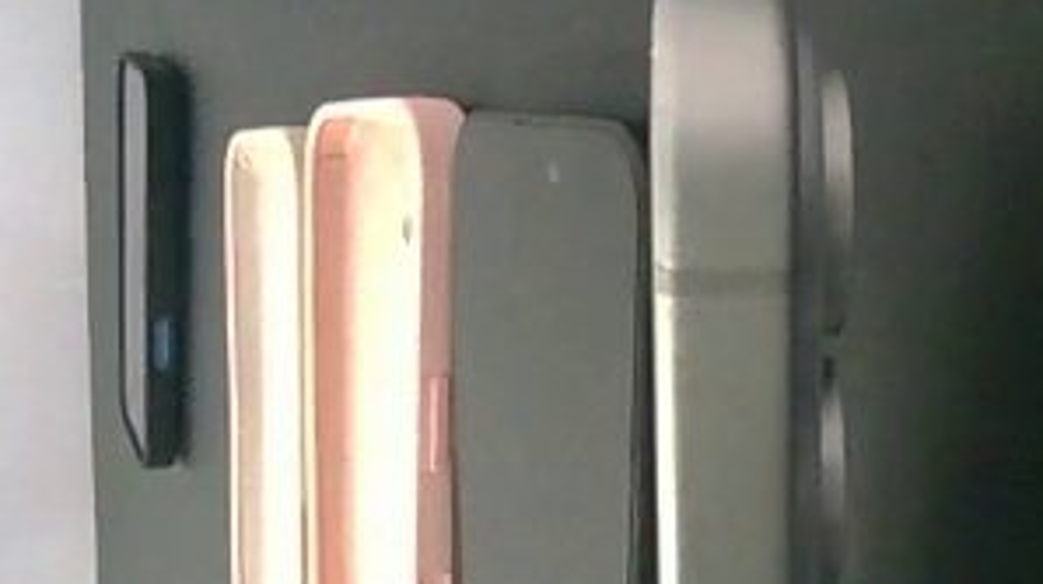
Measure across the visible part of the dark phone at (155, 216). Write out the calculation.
Physical size ≈ 15.0 cm
Edges: (155, 57), (155, 466)
Size in the image = 466 - 57 = 409 px
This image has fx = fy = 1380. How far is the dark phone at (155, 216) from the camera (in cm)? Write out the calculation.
Distance = focal length * physical size / size in the image = 1380 * 15.0 / 409 = 50.6 cm
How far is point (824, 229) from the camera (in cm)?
7.9
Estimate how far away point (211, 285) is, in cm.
45.1
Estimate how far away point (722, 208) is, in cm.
7.2
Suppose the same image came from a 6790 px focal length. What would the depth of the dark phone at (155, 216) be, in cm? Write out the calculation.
Distance = focal length * physical size / size in the image = 6790 * 15.0 / 409 = 249.0 cm
